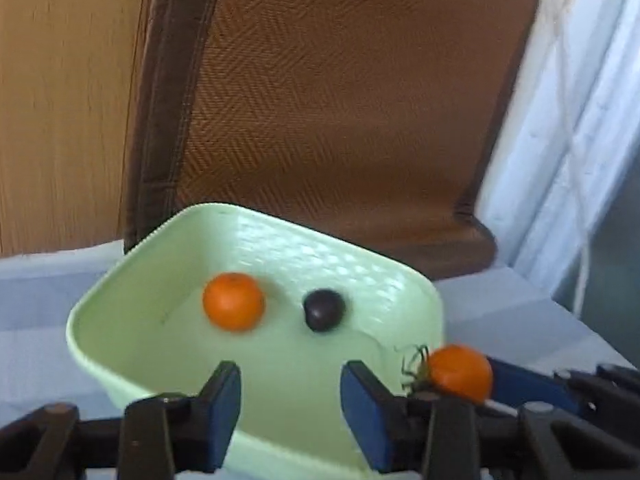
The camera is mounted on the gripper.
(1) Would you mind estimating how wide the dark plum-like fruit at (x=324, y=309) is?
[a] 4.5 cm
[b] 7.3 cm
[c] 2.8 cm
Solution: c
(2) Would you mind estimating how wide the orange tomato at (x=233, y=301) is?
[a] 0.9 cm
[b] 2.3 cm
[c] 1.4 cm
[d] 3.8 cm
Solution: d
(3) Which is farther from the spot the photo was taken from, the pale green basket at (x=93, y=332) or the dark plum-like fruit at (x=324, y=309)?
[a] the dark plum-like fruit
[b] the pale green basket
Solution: a
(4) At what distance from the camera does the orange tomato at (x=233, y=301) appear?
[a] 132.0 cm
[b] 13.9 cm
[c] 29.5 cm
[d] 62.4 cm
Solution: c
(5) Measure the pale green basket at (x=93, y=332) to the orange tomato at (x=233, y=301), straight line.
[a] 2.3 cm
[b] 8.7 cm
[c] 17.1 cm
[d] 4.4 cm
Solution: b
